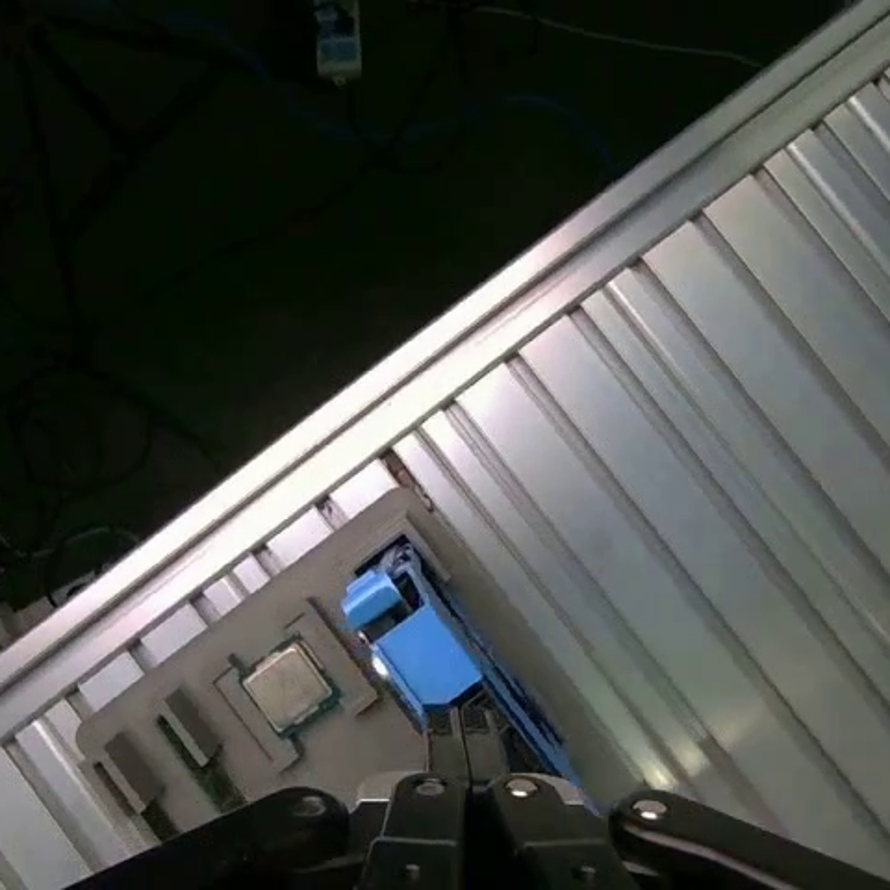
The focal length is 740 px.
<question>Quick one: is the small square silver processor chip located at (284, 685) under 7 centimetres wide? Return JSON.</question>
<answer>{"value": true}</answer>
